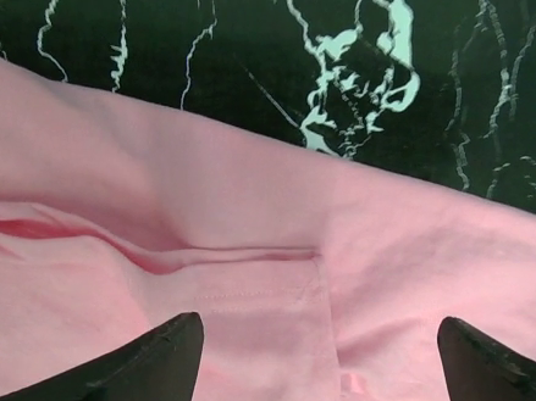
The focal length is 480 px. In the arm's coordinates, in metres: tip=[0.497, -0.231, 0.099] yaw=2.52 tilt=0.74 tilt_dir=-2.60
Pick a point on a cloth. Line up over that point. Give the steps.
Cloth: pixel (423, 241)
Going straight down, the gripper lands at: (272, 286)
Offset right in the image ≈ 0.081 m
Offset up in the image ≈ 0.015 m
Image right, in the arm's axes = (cos(yaw), sin(yaw)) = (cos(2.52), sin(2.52)) = (-0.813, 0.582)
Image up, in the arm's axes = (-sin(yaw), cos(yaw)) = (-0.582, -0.813)
Move = offset right · image right + offset up · image up = 0.081 · (-0.813, 0.582) + 0.015 · (-0.582, -0.813) = (-0.075, 0.035) m
New position = tip + move = (0.497, -0.231) + (-0.075, 0.035) = (0.422, -0.196) m
Length of the move = √((-0.075)² + 0.035²) = 0.083 m
Already lined up (within 0.02 m)? 0.083 ≥ 0.02, so no
